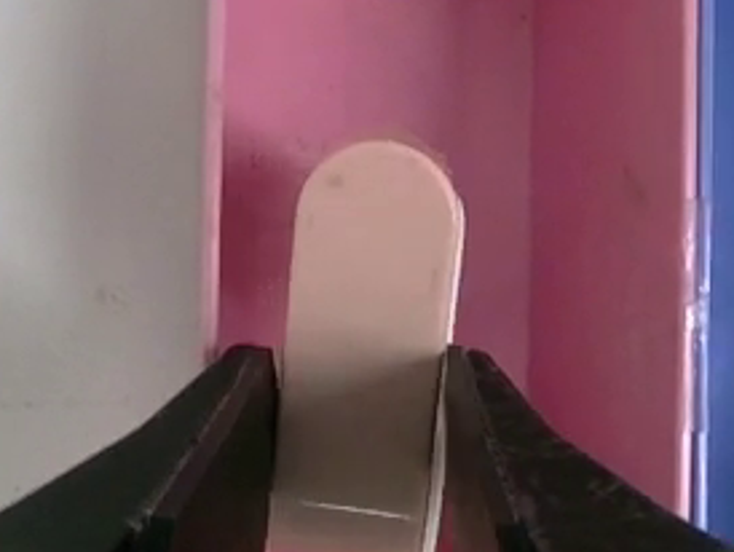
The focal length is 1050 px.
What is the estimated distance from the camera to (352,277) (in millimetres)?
138

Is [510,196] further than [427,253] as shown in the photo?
Yes

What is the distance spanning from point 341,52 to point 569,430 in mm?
90

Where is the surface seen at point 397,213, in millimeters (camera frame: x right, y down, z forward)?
(4, -8, 138)

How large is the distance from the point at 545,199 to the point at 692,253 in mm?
61

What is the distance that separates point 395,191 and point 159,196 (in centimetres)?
9.2

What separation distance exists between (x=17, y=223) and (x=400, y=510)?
0.356 feet

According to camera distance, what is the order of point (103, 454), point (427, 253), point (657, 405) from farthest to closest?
1. point (657, 405)
2. point (427, 253)
3. point (103, 454)

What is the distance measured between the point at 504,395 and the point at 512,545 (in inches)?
1.64

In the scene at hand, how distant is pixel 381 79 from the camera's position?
220 mm

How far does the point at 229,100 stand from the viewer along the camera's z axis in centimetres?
21.3

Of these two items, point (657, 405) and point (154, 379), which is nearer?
point (657, 405)

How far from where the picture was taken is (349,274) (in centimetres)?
13.8

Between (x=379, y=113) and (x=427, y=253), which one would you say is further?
(x=379, y=113)

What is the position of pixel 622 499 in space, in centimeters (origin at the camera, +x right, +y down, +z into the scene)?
(2.2, 1.9, 9.0)

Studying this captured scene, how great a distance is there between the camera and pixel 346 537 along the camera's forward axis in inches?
5.79

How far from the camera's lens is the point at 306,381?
143 mm

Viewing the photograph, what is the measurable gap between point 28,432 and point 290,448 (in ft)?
0.29

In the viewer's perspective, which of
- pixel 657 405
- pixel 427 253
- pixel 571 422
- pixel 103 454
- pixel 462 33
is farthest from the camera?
pixel 462 33

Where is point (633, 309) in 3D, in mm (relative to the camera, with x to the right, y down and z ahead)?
(44, 6, 173)

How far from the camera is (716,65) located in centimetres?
23.3

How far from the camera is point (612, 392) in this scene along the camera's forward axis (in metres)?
0.18

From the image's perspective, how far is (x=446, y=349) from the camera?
14.0cm
